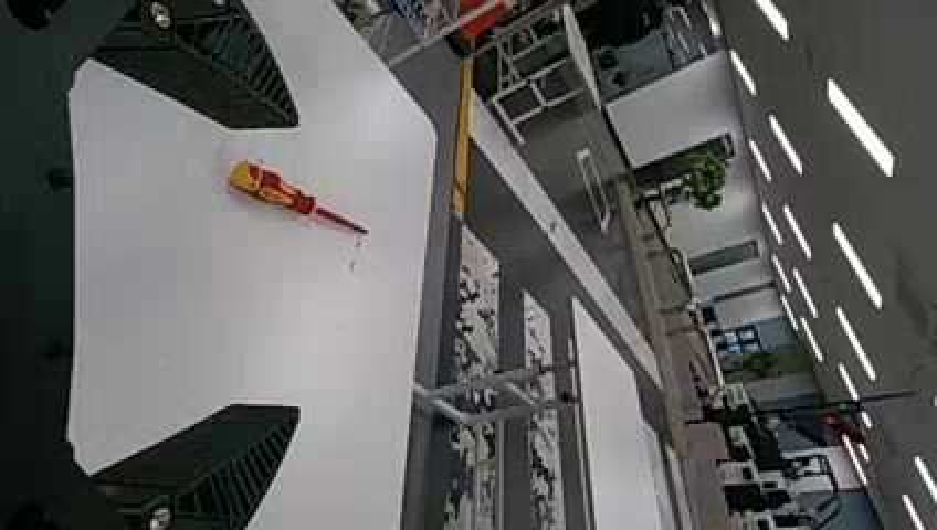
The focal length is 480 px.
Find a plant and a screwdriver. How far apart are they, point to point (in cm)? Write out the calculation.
Plant: at (701, 184), depth ≈ 809.7 cm
Screwdriver: at (253, 179), depth ≈ 47.3 cm
Gap in the image plane ≈ 422.8 cm
Depth gap = 809.7 - 47.3 = 762.4 cm
Distance = sqrt(gap in the image plane^2 + depth gap^2) = sqrt(422.8^2 + 762.4^2) = 871.8 cm
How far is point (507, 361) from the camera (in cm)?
257.6
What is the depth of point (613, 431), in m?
1.333
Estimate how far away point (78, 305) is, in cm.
33.5
